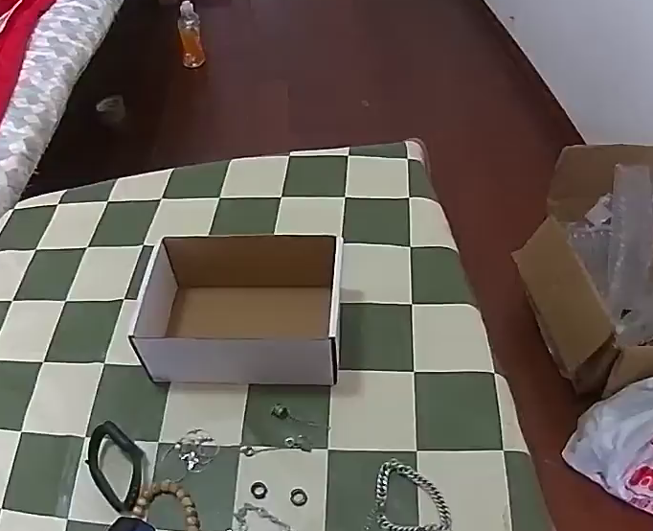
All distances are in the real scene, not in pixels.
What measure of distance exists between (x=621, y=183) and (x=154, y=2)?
2.174m

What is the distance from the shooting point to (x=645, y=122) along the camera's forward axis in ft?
3.674

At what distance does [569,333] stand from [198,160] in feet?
3.417

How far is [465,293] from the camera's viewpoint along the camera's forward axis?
0.604m

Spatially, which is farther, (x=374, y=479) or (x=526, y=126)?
(x=526, y=126)

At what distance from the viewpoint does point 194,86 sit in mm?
1824

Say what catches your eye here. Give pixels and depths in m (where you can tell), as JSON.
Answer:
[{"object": "wooden bead bracelet", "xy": [180, 522]}, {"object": "black bangle", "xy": [115, 460]}, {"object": "green-and-cream checked table", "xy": [440, 316], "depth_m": 0.585}, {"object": "open cardboard box", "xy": [240, 310], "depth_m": 0.599}, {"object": "open carton", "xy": [622, 269], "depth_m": 1.040}, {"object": "thick silver chain bracelet", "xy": [413, 497]}]

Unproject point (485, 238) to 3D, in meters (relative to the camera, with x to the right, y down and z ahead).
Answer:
(0.359, -0.066, 1.308)

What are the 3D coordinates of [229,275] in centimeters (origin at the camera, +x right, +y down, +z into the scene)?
(-10.1, 0.9, 60.7)

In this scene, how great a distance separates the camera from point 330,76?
1.819m

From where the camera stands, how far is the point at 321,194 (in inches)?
28.34

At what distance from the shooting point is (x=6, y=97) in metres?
0.934

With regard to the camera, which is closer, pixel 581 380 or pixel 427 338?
pixel 427 338

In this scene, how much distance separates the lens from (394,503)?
0.455 metres

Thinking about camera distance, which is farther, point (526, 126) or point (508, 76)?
point (508, 76)

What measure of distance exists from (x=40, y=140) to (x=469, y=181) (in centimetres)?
99.6

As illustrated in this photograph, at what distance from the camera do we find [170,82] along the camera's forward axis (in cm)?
184.8

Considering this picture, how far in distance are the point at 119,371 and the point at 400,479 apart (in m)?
0.294
